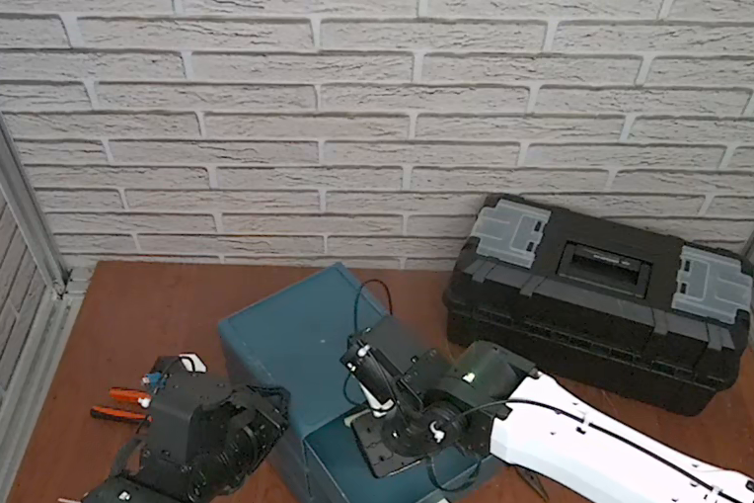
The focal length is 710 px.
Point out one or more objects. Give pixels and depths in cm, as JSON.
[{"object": "black plastic toolbox", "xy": [609, 303], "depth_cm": 97.0}]
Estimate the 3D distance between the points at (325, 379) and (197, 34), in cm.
50.0
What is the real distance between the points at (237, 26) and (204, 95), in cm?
12.0
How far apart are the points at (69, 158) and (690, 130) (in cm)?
93.4
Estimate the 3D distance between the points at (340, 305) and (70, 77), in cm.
50.7
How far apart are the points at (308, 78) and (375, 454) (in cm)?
56.1
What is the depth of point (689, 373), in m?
0.968
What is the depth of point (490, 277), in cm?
100.8
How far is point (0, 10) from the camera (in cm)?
91.7
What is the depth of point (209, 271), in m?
1.249
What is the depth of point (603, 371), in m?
1.001
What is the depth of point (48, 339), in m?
1.184
